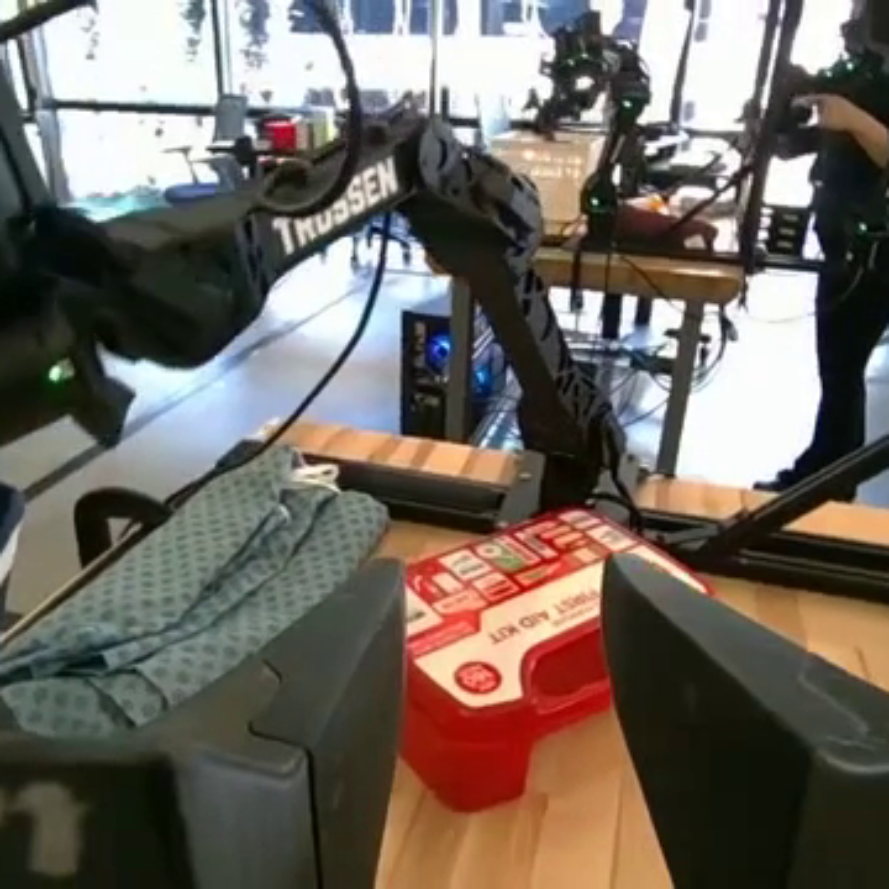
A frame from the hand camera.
Distance from the jaw tips to the red first-aid pouch along the approach axis? Tell me briefly.
Still 0.317 m.
